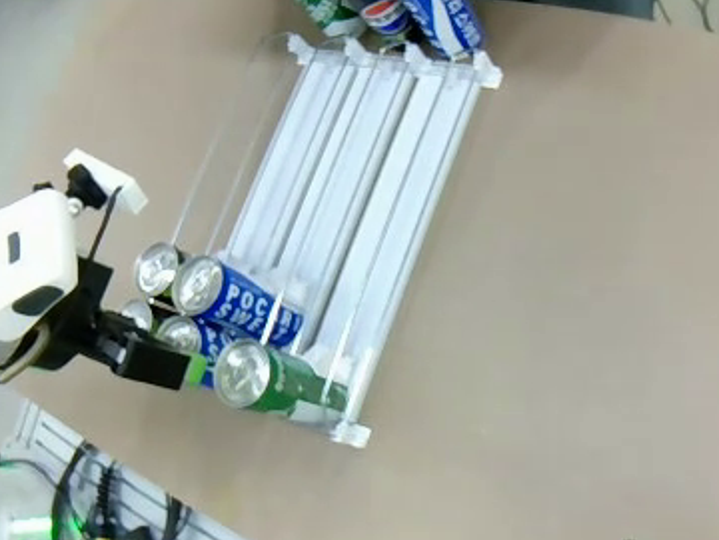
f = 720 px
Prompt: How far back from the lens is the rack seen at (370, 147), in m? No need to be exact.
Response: 0.72 m.

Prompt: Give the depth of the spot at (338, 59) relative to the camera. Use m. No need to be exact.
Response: 0.77 m.

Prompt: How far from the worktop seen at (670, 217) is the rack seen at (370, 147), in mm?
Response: 299 mm.

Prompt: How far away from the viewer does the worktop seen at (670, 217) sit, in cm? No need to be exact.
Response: 57 cm.

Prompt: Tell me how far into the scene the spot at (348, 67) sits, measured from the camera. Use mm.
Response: 765 mm.

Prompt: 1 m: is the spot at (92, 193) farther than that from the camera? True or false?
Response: False.

